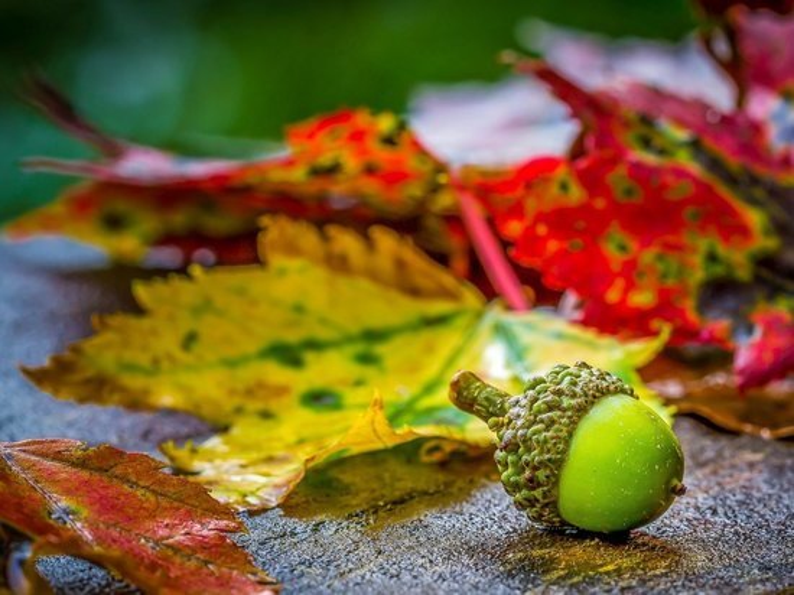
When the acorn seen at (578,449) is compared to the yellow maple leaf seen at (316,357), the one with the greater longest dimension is the yellow maple leaf.
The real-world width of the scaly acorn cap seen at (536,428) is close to 1.5 centimetres.
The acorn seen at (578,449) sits 18.3 centimetres from the camera.
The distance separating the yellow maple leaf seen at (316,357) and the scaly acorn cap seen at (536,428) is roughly 5.4 centimetres.
